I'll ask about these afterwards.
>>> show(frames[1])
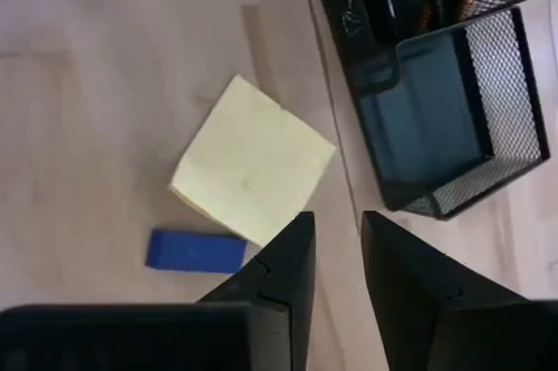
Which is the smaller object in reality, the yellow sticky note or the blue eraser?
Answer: blue eraser
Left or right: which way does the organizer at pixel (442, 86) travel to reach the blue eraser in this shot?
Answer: left
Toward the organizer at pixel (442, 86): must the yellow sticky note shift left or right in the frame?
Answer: right
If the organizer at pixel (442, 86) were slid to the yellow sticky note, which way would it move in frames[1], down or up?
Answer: down
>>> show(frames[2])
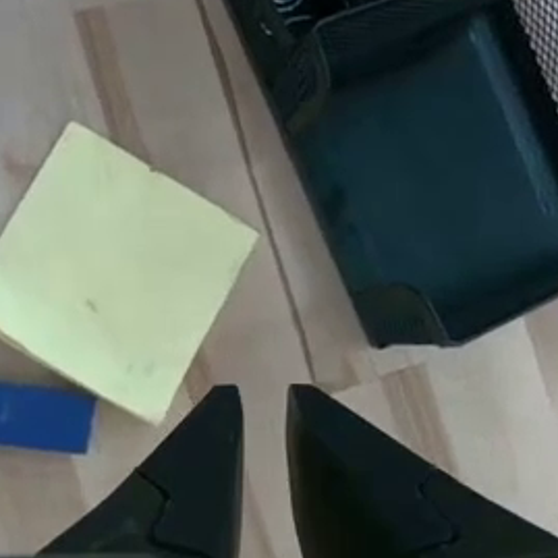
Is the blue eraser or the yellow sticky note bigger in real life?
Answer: yellow sticky note
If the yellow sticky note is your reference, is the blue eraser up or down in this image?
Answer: down
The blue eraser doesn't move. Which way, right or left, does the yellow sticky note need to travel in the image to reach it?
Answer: left
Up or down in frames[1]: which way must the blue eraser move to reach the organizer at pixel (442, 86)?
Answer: up
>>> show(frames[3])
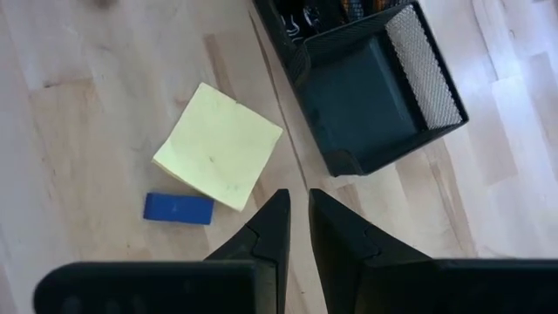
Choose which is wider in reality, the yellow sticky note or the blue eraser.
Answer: yellow sticky note
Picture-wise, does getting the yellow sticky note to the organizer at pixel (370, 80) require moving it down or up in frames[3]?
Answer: up
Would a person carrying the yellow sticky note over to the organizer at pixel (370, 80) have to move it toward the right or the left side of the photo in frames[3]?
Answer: right
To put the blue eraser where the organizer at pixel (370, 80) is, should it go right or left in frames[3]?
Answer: right
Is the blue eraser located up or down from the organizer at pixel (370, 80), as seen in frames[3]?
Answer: down
